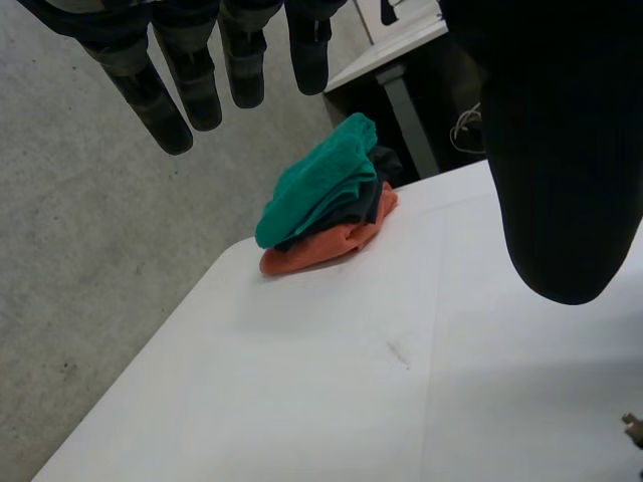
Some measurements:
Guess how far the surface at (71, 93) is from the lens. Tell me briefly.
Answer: Maybe 68.8 centimetres.
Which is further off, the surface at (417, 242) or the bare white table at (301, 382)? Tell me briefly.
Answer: It's the surface at (417, 242).
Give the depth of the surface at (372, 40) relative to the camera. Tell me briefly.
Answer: I'd estimate 212.6 centimetres.
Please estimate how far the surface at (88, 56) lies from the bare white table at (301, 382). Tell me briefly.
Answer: I get 71.6 centimetres.
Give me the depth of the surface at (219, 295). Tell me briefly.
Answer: The surface at (219, 295) sits about 71.2 centimetres away.
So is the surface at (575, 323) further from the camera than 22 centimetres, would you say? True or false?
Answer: true
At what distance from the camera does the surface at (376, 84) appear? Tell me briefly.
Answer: Roughly 166.1 centimetres.
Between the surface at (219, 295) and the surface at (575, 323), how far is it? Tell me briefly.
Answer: Roughly 55.6 centimetres.
